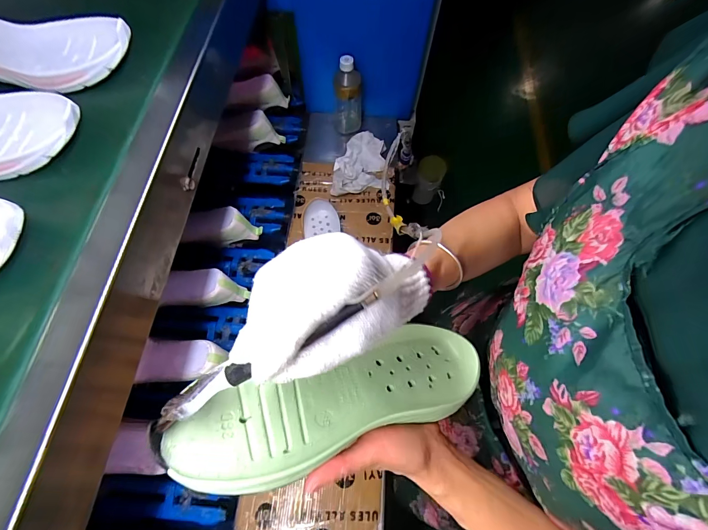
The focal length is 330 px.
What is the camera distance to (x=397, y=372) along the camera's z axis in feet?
1.004

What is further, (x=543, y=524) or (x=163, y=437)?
(x=543, y=524)

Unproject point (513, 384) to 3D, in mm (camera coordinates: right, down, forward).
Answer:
(123, 92, 257)

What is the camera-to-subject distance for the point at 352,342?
21.9cm

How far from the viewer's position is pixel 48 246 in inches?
12.24

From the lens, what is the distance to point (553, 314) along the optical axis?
0.723ft

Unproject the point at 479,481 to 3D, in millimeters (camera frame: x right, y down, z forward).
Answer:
(107, 186, 285)

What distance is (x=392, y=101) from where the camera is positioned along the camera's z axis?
3.345 ft

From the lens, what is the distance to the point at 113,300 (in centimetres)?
64.2

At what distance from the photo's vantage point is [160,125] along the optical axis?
384 millimetres

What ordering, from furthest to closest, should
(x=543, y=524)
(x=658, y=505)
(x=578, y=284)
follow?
1. (x=543, y=524)
2. (x=578, y=284)
3. (x=658, y=505)

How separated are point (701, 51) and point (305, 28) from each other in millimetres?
694

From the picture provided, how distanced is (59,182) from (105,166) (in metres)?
0.043

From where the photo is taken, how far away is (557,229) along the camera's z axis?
23.7 centimetres

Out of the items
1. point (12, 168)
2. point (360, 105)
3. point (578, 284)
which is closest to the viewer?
point (578, 284)

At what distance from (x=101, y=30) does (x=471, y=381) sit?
54.7 cm

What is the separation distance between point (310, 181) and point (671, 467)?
738 mm

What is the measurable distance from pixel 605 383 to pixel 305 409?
0.200 metres

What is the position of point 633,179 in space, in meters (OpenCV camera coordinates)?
(0.161, -0.049, 0.191)

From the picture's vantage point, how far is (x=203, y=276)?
2.123ft

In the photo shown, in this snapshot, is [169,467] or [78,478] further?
[78,478]

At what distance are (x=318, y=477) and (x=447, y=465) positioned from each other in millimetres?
117
